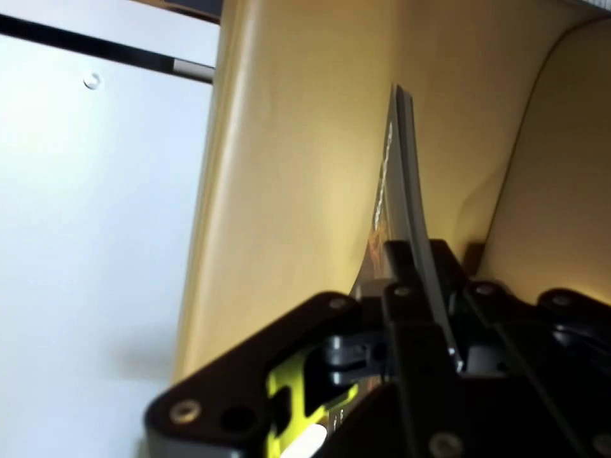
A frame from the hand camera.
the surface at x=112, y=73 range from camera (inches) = 58
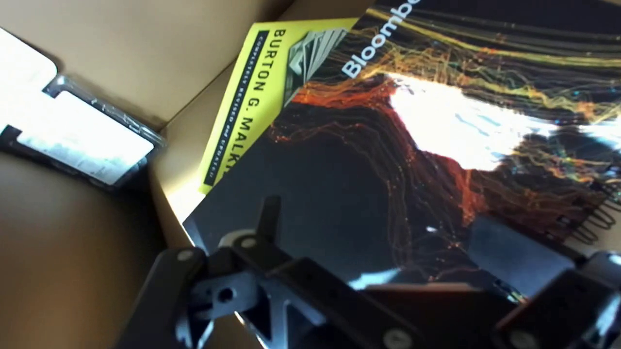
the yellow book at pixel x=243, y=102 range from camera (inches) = 10
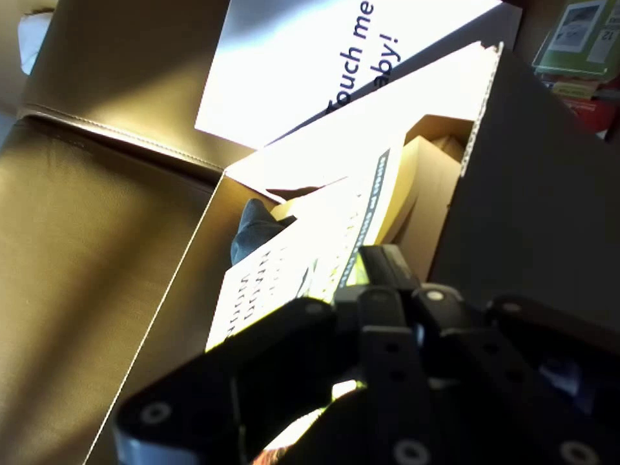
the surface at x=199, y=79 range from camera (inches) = 19
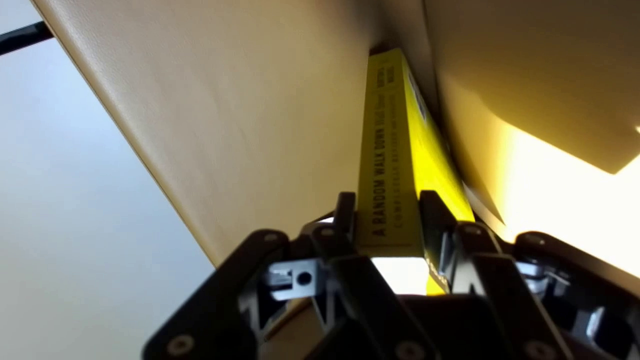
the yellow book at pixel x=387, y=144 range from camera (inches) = 8
